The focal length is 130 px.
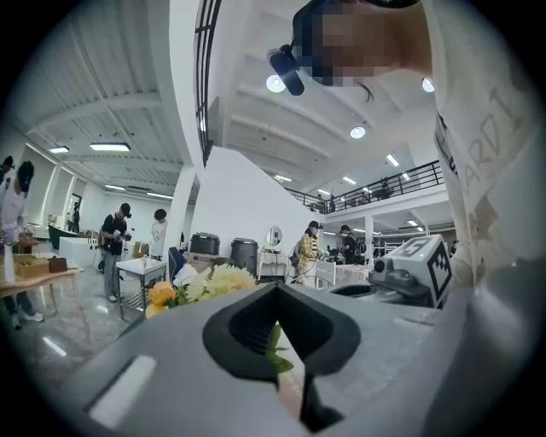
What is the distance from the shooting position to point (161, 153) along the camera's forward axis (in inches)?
82.70

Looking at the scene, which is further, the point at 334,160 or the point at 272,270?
the point at 334,160

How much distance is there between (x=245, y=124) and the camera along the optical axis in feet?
15.82

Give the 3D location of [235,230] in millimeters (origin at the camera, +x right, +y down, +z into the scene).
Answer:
(-1028, 306, 3279)

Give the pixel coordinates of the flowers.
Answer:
(197, 284)

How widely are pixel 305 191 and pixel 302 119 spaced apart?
5.11 meters

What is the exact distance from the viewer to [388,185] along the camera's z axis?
4.23m

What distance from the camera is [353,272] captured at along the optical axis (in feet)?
4.68

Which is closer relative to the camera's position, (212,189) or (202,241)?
(202,241)

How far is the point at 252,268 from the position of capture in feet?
8.63

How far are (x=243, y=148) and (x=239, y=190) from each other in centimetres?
426.1

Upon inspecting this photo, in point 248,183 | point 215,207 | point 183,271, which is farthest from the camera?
point 248,183

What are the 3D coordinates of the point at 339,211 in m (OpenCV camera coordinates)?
(3.081, -0.377, 5.618)

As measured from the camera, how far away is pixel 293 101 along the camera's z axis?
147.78 inches

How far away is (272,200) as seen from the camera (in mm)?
3922

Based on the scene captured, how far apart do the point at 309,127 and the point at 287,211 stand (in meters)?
4.10

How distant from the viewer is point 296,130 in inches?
203.01

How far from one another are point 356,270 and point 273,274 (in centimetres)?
232.4
